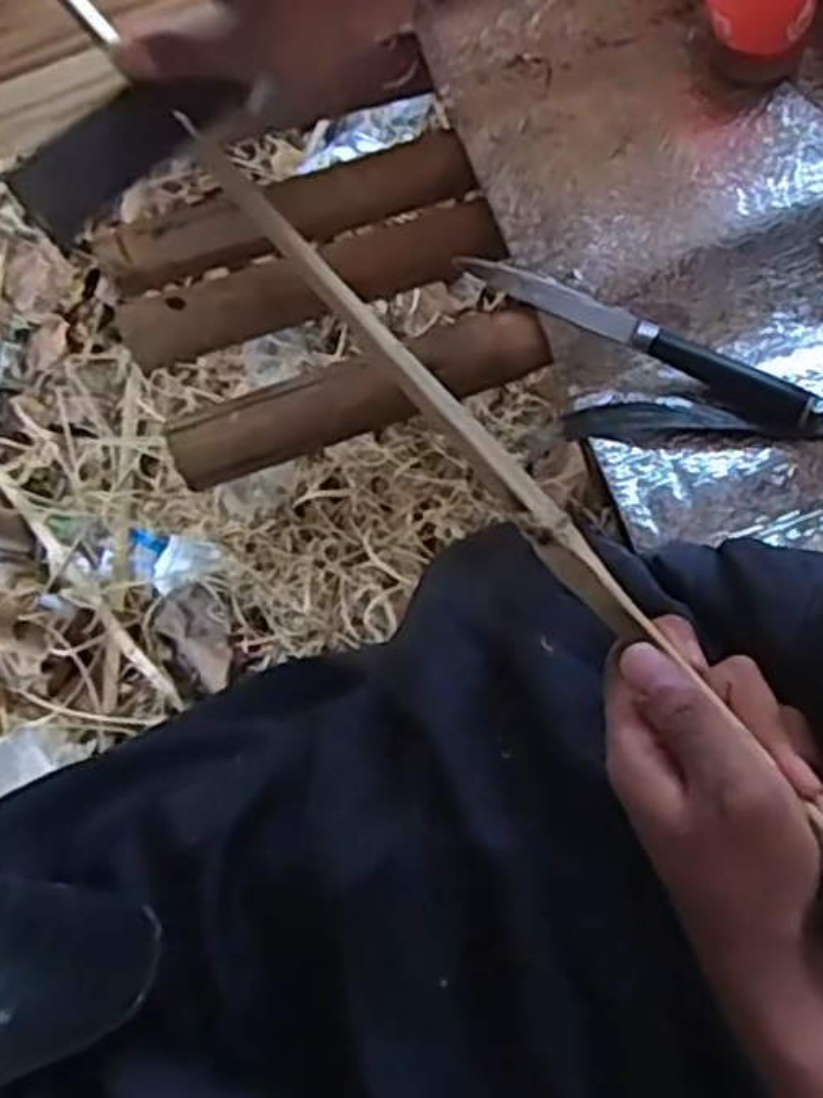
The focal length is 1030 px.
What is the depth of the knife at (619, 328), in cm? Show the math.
Opposite edges: (456, 261), (807, 417)
Physical size across the view: about 22.4 cm
Apparent size = sqrt((807 - 456)^2 + (417 - 261)^2) = 384 px
Depth = focal length * physical size / apparent size = 1030 * 22.4 / 384 = 60.1 cm
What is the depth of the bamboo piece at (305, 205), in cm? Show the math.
Opposite edges: (102, 270), (469, 159)
Physical size across the view: about 24.3 cm
Apparent size = sqrt((469 - 102)^2 + (270 - 159)^2) = 383 px
Depth = focal length * physical size / apparent size = 1030 * 24.3 / 383 = 65.3 cm
